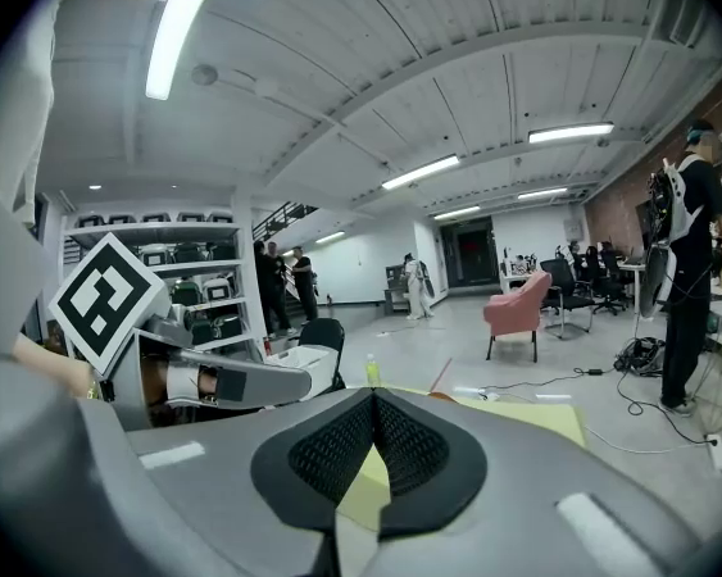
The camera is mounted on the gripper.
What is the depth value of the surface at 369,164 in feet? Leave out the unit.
9.4
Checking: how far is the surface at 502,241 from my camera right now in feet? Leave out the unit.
15.1
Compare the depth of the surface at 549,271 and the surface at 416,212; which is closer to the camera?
surface at 549,271
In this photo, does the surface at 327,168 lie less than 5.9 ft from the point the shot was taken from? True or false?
false
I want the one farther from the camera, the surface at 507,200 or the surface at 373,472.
surface at 507,200
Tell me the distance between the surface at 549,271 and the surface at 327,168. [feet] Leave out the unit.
11.9
